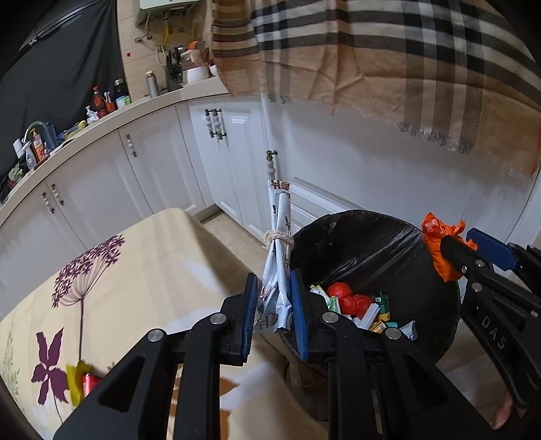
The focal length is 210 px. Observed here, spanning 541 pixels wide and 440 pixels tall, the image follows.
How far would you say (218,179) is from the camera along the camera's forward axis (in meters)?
0.962

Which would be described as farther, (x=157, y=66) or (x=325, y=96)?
(x=157, y=66)

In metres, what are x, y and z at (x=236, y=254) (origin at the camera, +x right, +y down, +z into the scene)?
(-0.184, 0.134, 1.012)

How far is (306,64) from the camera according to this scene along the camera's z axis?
0.245 m

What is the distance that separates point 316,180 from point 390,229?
0.707ft

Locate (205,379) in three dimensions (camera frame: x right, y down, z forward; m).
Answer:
(-0.020, 0.046, 0.048)

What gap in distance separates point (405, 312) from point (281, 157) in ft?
1.483

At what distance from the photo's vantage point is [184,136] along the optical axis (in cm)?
88.5

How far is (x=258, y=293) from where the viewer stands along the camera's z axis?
10.7 centimetres

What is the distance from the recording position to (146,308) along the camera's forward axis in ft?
0.511

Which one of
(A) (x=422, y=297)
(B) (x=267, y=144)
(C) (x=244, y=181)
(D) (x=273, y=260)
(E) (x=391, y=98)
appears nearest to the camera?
(D) (x=273, y=260)

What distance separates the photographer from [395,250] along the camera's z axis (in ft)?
0.997

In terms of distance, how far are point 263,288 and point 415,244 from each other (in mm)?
290

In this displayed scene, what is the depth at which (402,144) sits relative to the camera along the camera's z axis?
26.2 cm

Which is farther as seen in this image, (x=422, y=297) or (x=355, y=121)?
(x=355, y=121)

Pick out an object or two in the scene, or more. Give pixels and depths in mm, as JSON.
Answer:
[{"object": "white printed packet", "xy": [278, 257], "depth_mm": 120}, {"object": "flowered tablecloth", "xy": [112, 270], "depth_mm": 193}]

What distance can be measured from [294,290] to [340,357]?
4.9cm

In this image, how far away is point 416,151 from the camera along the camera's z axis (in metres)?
0.249
